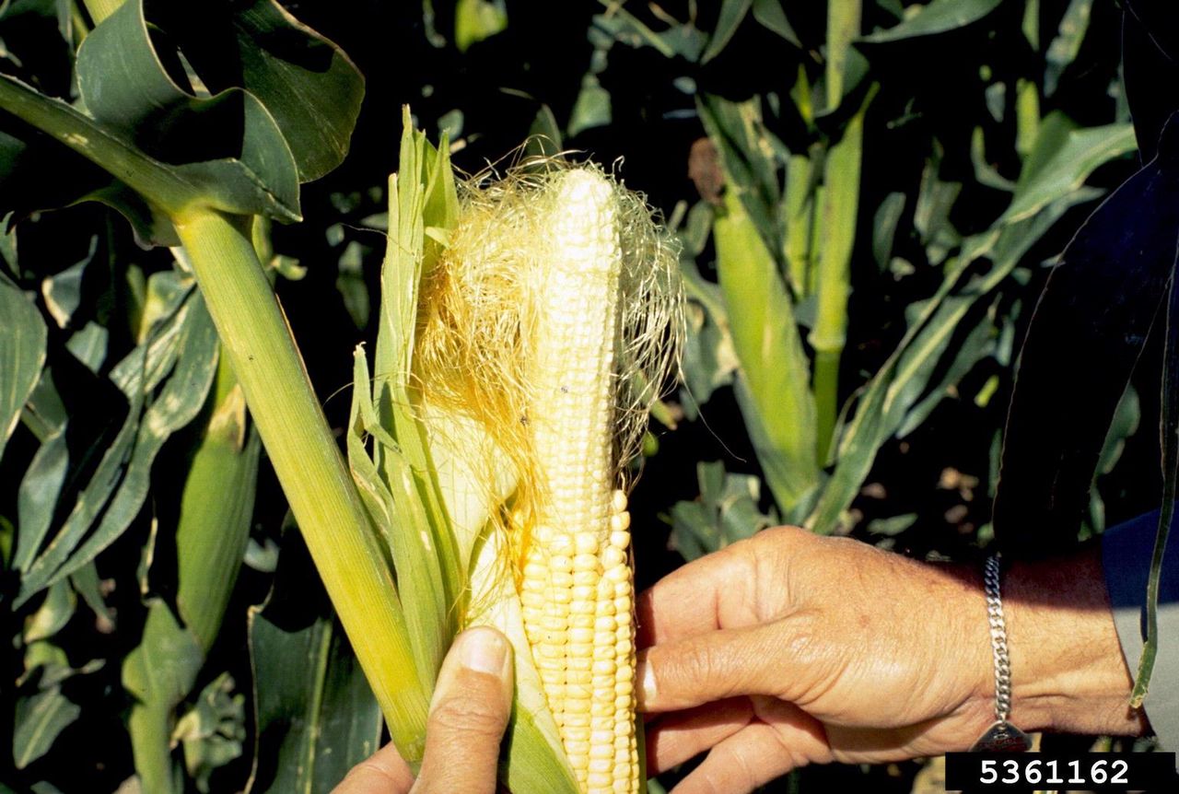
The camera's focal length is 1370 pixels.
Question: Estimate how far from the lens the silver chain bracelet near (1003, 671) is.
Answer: 0.447 m

